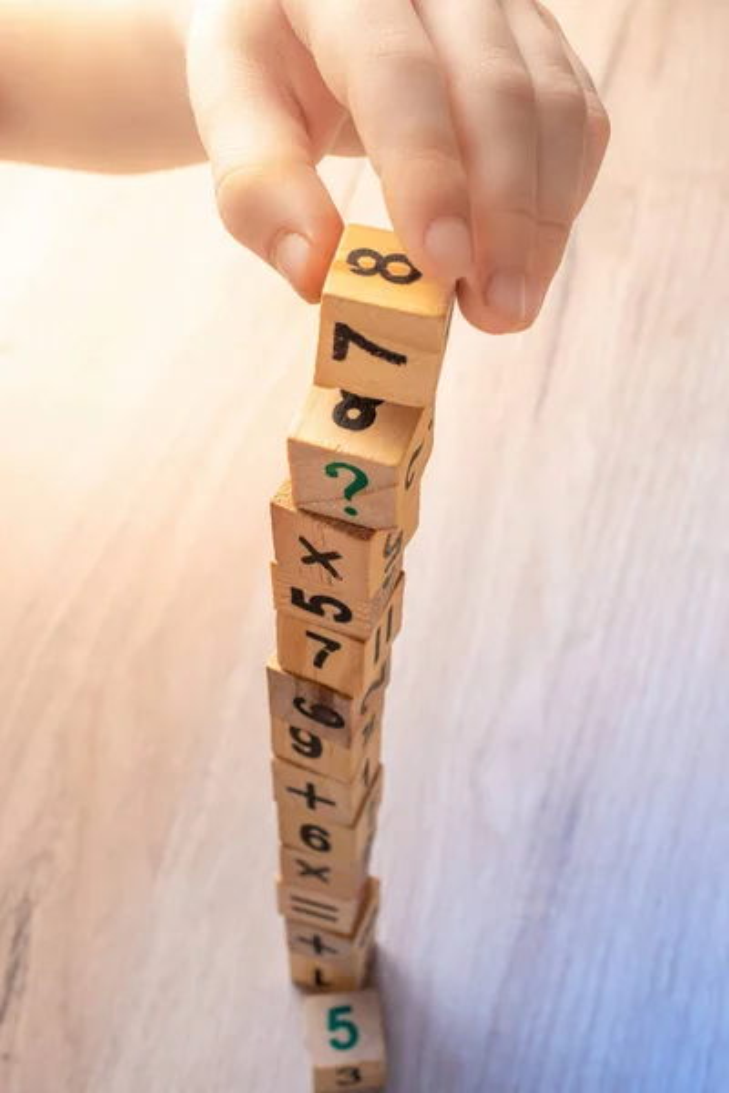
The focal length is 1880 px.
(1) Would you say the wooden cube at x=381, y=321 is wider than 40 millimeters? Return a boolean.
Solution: false
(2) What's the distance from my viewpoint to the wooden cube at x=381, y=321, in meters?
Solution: 0.285 meters, roughly.
